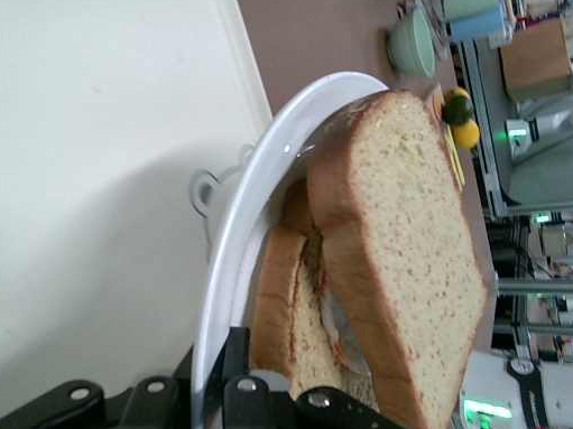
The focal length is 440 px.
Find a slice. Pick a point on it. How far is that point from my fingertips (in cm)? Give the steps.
Where the fingertips would meet: at (219, 353), depth ≈ 16.4 cm
Slice: at (386, 203), depth ≈ 17.3 cm
Forward = object depth - fingertip depth = 17.3 - 16.4 = 0.9 cm
Right of the fingertips ≈ 6.6 cm
Down from the fingertips ≈ -5.7 cm
Total distance = sqrt(forward^2 + right^2 + down^2) = sqrt(0.9^2 + 6.6^2 + (-5.7)^2) = 8.8 cm
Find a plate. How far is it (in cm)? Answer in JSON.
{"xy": [277, 164], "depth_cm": 16.8}
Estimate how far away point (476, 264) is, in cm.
23.7
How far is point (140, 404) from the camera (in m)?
0.107
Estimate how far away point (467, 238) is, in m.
0.233
